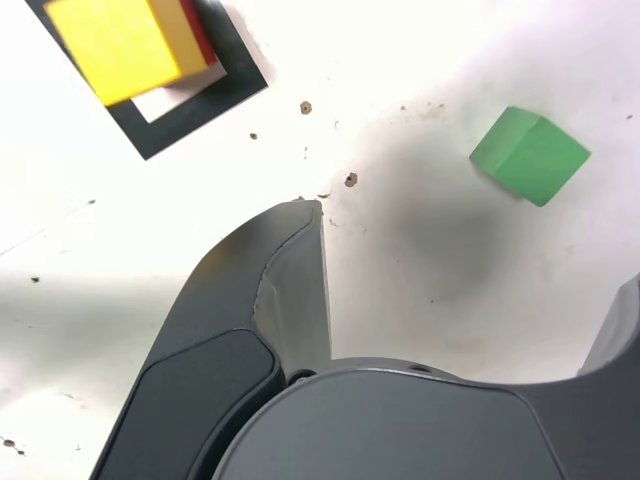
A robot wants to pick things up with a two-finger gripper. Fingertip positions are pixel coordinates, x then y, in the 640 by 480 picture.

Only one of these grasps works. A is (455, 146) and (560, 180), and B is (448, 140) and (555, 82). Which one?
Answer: A

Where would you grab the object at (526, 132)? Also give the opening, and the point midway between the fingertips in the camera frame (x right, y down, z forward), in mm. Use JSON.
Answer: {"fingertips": [[511, 201], [527, 92]], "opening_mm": 69, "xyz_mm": [126, -57, 243]}

